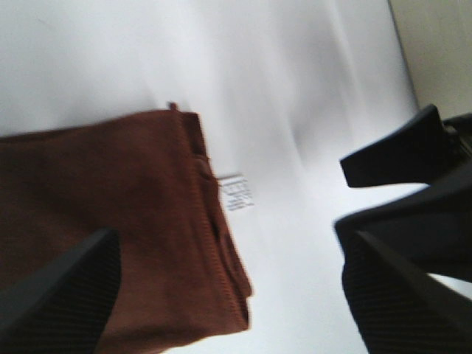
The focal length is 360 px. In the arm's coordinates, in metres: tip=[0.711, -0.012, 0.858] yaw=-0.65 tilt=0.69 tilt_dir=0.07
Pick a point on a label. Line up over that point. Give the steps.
Label: pixel (234, 192)
Spot straight below the gripper: (122, 223)
Gap right in the picture ≈ 0.082 m
Gap up in the picture ≈ 0.019 m
Picture right, in the arm's axes = (cos(yaw), sin(yaw)) = (cos(-0.65), sin(-0.65)) = (0.796, -0.605)
Picture up, in the arm's axes = (-sin(yaw), cos(yaw)) = (0.605, 0.796)
Move = gap right * picture right + gap up * picture up = 0.082 * (0.796, -0.605) + 0.019 * (0.605, 0.796) = (0.077, -0.034) m
Target = tip + move = (0.711, -0.012) + (0.077, -0.034) = (0.788, -0.046) m
Length of the move = sqrt(0.077^2 + (-0.034)^2) = 0.084 m
Lined up before the move (within 0.02 m)? 0.084 >= 0.02, so no
